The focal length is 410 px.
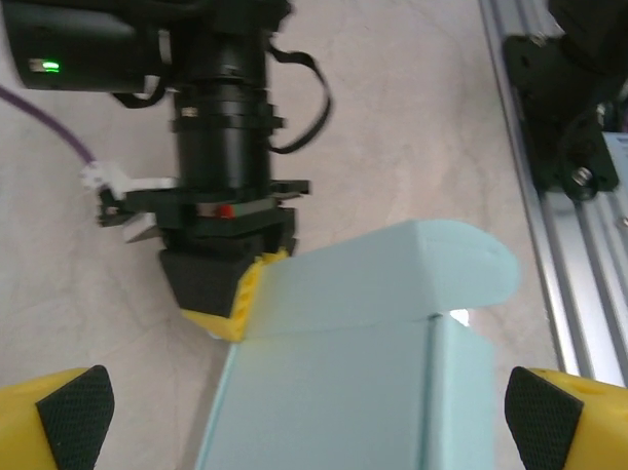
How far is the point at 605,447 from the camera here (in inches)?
2.56

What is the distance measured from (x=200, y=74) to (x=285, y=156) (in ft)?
0.523

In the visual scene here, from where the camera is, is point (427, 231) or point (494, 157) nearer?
point (427, 231)

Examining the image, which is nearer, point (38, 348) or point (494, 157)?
point (38, 348)

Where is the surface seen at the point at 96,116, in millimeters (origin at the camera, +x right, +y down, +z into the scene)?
(-207, -113, 377)

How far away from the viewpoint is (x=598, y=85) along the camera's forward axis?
0.330 m

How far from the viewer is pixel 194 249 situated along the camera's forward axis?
0.745 ft

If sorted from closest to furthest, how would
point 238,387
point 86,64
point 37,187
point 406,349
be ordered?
1. point 406,349
2. point 86,64
3. point 238,387
4. point 37,187

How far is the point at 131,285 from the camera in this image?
30.0 centimetres

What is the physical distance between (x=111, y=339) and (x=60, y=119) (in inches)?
8.92

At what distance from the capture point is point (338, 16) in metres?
0.458

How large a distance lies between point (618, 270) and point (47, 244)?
0.450 m

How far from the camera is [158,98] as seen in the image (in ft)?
0.750

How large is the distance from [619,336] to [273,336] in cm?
25.4

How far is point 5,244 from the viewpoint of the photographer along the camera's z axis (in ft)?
1.022

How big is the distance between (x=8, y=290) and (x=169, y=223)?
18.6cm

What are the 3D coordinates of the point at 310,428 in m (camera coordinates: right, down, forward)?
(-0.001, 0.085, 0.175)

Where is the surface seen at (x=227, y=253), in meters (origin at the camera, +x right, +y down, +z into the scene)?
(-0.047, 0.011, 0.221)

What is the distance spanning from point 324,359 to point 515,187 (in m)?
0.260

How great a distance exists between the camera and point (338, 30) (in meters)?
0.447

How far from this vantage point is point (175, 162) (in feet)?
1.163

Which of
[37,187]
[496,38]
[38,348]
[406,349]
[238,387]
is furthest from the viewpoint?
[496,38]
